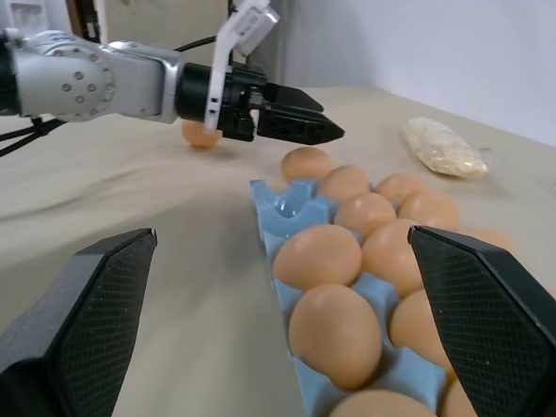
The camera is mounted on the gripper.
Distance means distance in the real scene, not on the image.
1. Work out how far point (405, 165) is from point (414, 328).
12.7in.
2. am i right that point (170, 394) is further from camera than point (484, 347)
Yes.
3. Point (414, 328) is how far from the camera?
6.9in.
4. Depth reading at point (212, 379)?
6.9in.
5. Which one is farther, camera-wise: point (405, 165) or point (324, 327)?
Point (405, 165).
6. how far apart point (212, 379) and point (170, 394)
0.8in.
